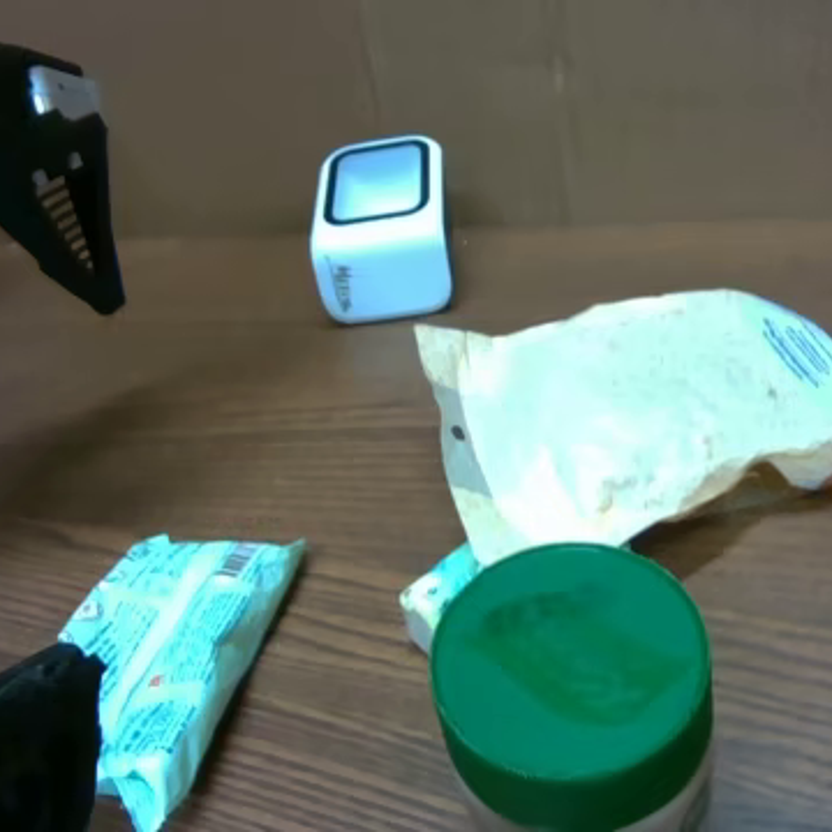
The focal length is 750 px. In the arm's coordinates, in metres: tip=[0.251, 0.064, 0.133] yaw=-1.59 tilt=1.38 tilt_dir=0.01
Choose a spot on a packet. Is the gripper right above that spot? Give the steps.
Packet: pixel (174, 613)
Where the gripper would land: below the image
Offset right in the image ≈ -0.141 m
Offset up in the image ≈ 0.128 m
Image right, in the arm's axes = (cos(yaw), sin(yaw)) = (cos(-1.59), sin(-1.59)) = (-0.019, -1.000)
Image up, in the arm's axes = (-sin(yaw), cos(yaw)) = (1.000, -0.019)
Move = offset right × image right + offset up × image up = -0.141 × (-0.019, -1.000) + 0.128 × (1.000, -0.019) = (0.131, 0.139) m
Target = tip + move = (0.251, 0.064) + (0.131, 0.139) = (0.382, 0.203) m
Length of the move = √(0.131² + 0.139²) = 0.191 m
Lined up (within 0.02 m)? 0.191 ≥ 0.02, so no
